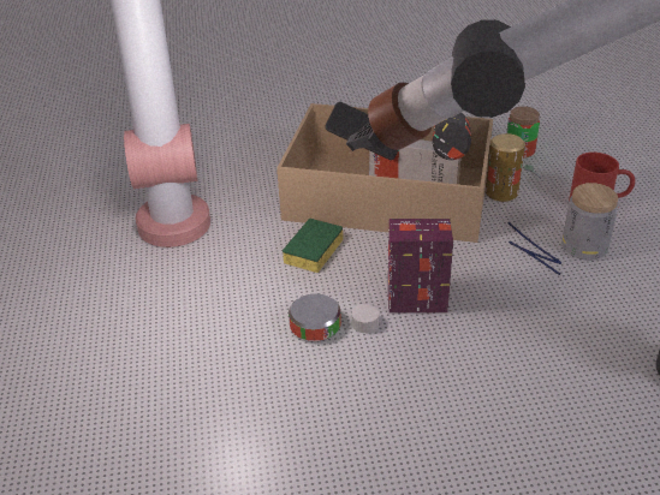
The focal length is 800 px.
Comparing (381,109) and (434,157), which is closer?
(381,109)

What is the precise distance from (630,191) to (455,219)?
365 mm

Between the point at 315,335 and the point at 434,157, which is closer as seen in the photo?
the point at 315,335

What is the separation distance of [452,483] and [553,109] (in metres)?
1.095

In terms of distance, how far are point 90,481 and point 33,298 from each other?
1.396ft

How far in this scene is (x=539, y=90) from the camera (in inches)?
76.83

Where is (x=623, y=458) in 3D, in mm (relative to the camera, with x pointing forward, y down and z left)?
(1086, 289, -402)

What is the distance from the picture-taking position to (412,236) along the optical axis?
1247 mm

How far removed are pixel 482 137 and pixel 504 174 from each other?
0.415 ft

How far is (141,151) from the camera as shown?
1.392 m

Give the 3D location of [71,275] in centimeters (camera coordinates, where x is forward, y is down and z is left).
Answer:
(143.5, 5.1, 46.4)

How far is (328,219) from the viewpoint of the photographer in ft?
4.994

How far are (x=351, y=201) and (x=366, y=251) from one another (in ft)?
0.327

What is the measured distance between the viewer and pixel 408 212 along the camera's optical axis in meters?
1.470

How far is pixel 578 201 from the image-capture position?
1.370 meters

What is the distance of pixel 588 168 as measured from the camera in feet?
5.126

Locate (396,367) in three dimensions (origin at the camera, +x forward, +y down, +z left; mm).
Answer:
(1234, 186, -103)

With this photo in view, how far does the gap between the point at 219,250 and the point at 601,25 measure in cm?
84.9

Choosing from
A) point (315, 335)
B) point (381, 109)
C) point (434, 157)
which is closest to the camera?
point (381, 109)

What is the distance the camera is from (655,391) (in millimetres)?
1179

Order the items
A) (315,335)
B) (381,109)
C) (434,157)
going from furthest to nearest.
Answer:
(434,157), (315,335), (381,109)

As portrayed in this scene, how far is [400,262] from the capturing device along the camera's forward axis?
1.263 m
